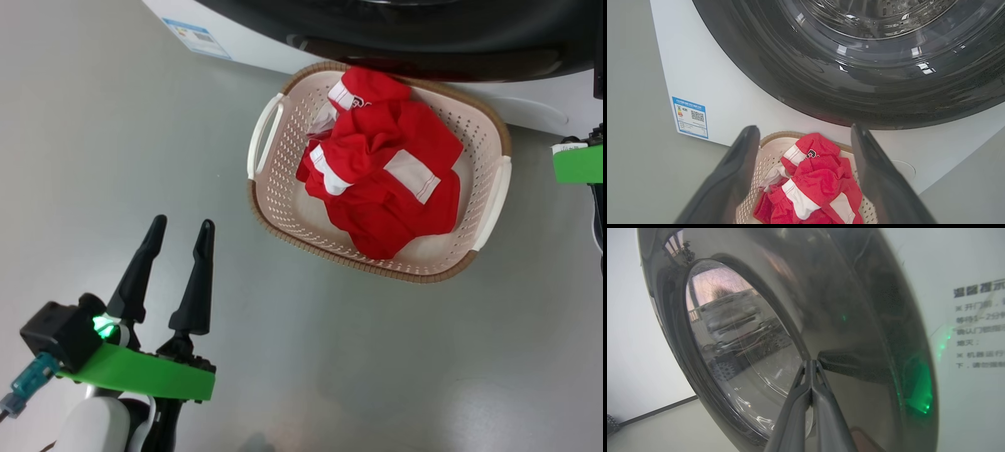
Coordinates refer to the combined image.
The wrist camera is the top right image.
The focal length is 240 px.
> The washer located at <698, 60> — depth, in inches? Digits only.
16.2
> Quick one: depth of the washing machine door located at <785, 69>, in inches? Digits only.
13.7
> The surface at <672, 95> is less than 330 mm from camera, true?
no
